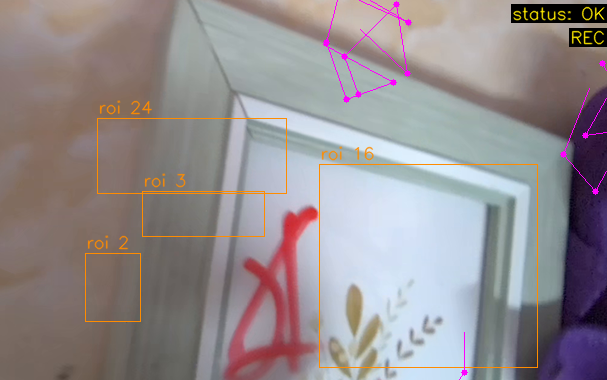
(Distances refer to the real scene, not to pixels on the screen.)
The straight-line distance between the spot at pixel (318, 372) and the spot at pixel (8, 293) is 3.3 inches.
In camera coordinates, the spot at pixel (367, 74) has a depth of 4.8 inches.
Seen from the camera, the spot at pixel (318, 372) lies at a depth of 4.7 inches.
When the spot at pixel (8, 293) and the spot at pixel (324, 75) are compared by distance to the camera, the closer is the spot at pixel (8, 293).
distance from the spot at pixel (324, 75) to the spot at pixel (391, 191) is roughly 1.7 inches
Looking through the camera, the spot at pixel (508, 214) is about 6.2 inches away.
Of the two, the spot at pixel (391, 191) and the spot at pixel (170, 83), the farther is the spot at pixel (391, 191).
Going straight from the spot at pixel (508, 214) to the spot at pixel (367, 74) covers 2.9 inches.
